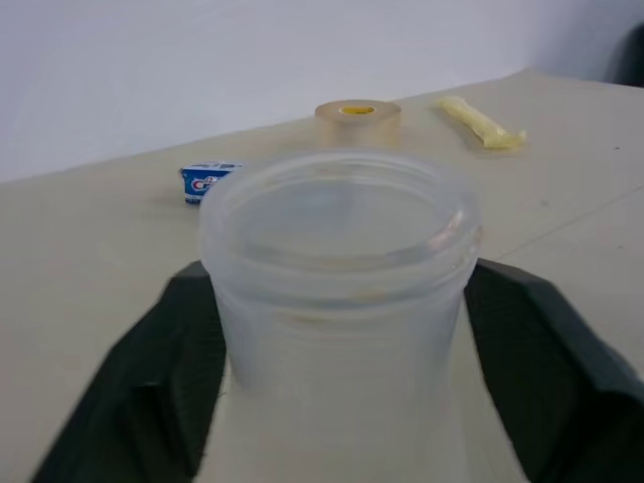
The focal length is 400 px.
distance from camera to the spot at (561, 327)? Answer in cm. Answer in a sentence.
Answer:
The estimated depth of the spot at (561, 327) from the camera is 6.3 cm.
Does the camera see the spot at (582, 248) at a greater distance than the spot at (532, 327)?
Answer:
Yes.
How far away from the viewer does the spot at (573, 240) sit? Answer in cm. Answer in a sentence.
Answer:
The depth of the spot at (573, 240) is 30.0 cm.
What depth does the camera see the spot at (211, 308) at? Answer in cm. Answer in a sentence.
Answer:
In camera coordinates, the spot at (211, 308) has a depth of 6.8 cm.
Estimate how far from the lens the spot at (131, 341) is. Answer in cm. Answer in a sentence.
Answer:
The z-distance from the camera to the spot at (131, 341) is 6.6 cm.
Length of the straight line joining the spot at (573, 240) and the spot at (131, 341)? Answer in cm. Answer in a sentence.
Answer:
The direct distance between the spot at (573, 240) and the spot at (131, 341) works out to 32.4 cm.
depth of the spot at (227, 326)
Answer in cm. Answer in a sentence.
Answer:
The camera's distance to the spot at (227, 326) comes out to 7.5 cm.
